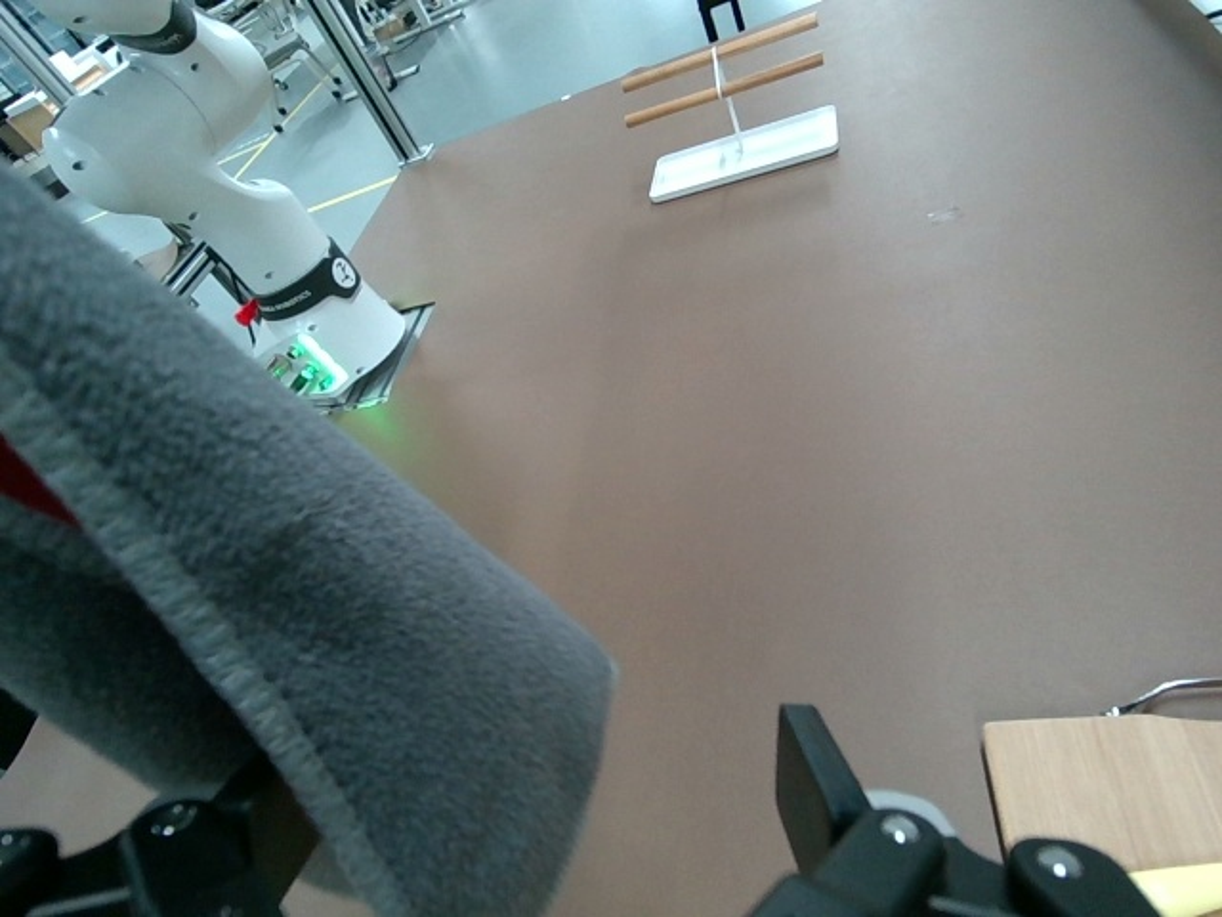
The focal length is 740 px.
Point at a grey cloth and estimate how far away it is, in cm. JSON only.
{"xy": [252, 591], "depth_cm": 11.3}
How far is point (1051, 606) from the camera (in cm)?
44.7
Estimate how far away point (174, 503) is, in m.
0.107
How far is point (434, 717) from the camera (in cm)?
12.7
